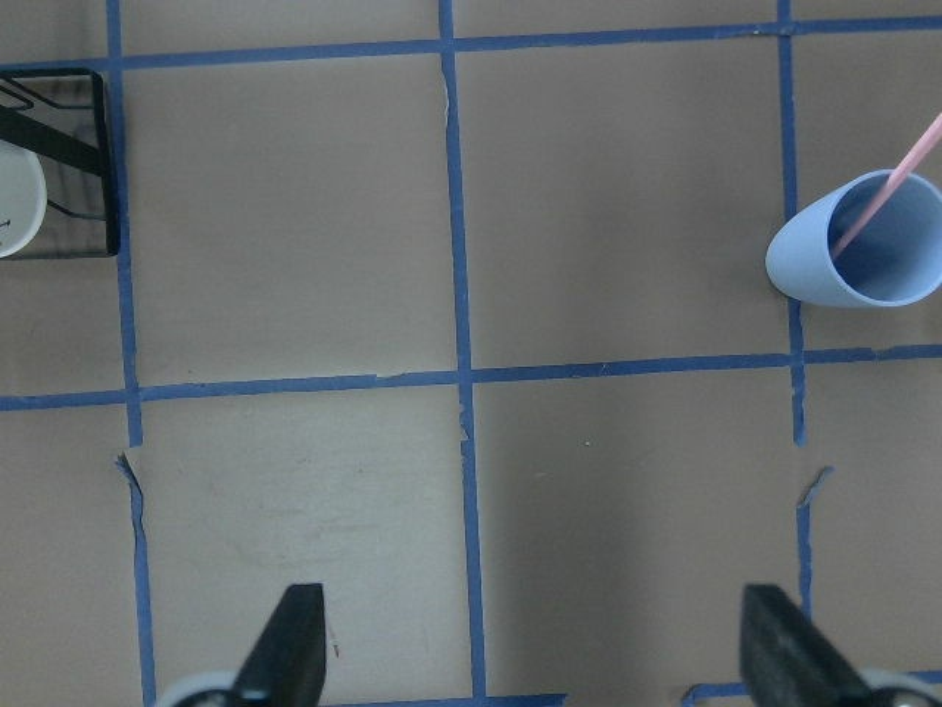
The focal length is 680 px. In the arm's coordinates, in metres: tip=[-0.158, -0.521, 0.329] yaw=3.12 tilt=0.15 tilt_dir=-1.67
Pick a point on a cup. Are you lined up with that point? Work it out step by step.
Cup: at (891, 265)
Going straight down, the gripper lands at: (491, 451)
Gap right in the picture ≈ 0.257 m
Gap up in the picture ≈ 0.119 m
Picture right, in the arm's axes = (cos(yaw), sin(yaw)) = (cos(3.12), sin(3.12)) = (-1.000, 0.022)
Picture up, in the arm's axes = (-sin(yaw), cos(yaw)) = (-0.022, -1.000)
Move = gap right × picture right + gap up × picture up = 0.257 × (-1.000, 0.022) + 0.119 × (-0.022, -1.000) = (-0.260, -0.113) m
Goal = tip + move = (-0.158, -0.521) + (-0.260, -0.113) = (-0.418, -0.634) m
Distance to move = √((-0.260)² + (-0.113)²) = 0.283 m
Lined up (within 0.02 m)? 0.283 ≥ 0.02, so no
